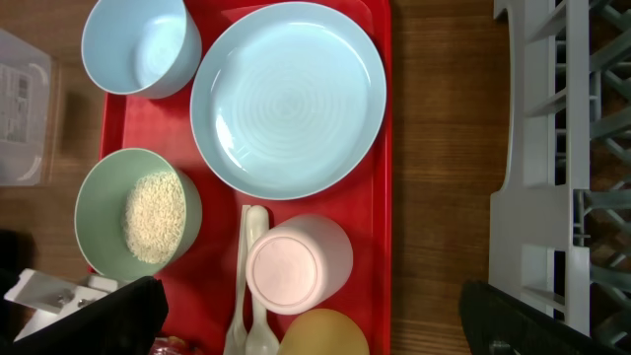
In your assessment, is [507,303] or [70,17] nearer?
[507,303]

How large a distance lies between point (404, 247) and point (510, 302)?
205mm

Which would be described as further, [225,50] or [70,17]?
[70,17]

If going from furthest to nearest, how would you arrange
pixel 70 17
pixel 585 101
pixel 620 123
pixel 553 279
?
1. pixel 70 17
2. pixel 620 123
3. pixel 553 279
4. pixel 585 101

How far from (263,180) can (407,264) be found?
0.491 ft

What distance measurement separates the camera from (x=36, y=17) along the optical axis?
403mm

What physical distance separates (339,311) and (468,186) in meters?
0.154

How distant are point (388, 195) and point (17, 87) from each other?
0.404 meters

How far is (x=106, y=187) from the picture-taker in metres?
0.309

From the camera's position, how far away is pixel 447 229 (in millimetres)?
270

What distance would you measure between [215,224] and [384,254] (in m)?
0.163

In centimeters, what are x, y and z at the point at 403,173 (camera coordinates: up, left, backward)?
(0.3, -8.1, -28.3)

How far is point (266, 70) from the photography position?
31.7 cm

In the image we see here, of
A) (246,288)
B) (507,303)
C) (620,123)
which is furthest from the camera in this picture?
(246,288)

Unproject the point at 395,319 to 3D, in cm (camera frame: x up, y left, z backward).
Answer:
(-12.2, -7.1, -27.1)

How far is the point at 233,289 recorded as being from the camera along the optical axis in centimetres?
30.2

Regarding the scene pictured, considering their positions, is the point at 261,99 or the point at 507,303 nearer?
the point at 507,303

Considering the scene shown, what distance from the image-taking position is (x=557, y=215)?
17.4 centimetres

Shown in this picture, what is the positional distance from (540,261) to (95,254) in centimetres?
36.2

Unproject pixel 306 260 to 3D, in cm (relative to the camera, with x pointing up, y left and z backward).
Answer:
(-5.4, 0.4, -20.5)

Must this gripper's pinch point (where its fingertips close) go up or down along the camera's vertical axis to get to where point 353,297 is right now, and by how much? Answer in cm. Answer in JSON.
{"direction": "down", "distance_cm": 7.0}

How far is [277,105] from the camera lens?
0.311m

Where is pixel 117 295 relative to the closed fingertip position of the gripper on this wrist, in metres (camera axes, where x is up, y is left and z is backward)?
(0.006, 0.047, 0.019)

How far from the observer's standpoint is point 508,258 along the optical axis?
228 mm

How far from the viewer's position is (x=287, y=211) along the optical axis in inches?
11.79

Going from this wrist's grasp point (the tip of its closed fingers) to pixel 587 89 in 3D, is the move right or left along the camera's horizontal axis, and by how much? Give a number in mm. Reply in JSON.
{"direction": "right", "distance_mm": 144}

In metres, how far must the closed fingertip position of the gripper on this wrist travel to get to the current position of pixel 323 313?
0.200
